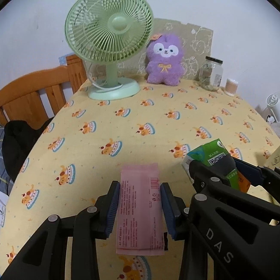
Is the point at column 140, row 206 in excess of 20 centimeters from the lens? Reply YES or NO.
NO.
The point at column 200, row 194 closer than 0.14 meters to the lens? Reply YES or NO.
YES.
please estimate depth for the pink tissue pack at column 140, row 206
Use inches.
Estimated at 4.0 inches.
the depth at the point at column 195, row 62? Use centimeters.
I'd say 48.6 centimeters.
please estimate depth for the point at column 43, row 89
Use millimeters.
517 millimeters from the camera.
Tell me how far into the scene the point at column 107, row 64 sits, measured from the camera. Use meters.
Somewhere near 0.280 meters.
